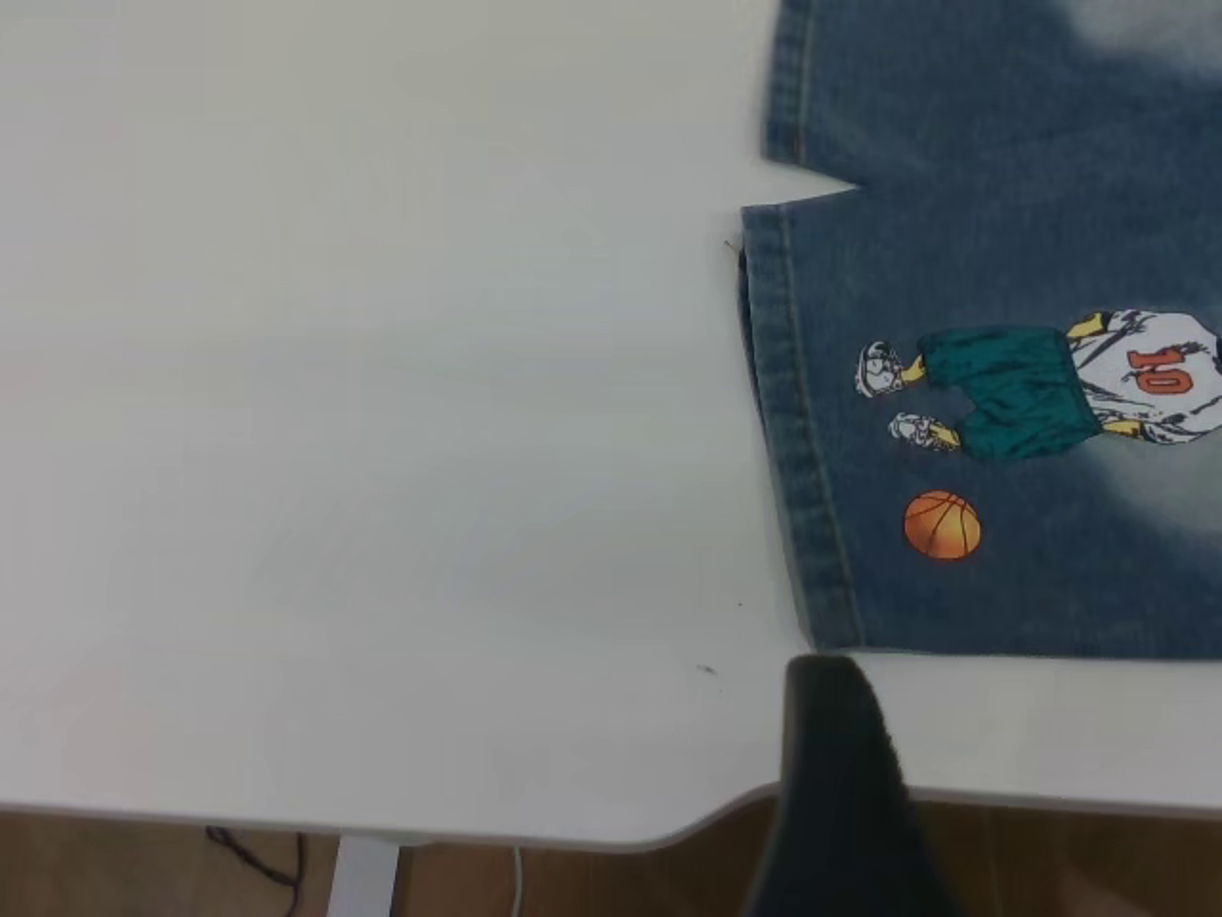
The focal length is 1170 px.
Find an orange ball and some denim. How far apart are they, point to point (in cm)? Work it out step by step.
Orange ball: pixel (940, 520), depth ≈ 41.5 cm
Denim: pixel (1028, 144), depth ≈ 49.6 cm
Offset in the image plane ≈ 16.5 cm
Depth offset = 49.6 - 41.5 = 8.1 cm
Total distance = √(offset in the image plane² + depth offset²) = √(16.5² + 8.1²) = 18.4 cm
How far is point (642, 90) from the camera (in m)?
0.553
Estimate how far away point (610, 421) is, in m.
0.458
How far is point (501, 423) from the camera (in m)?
0.463
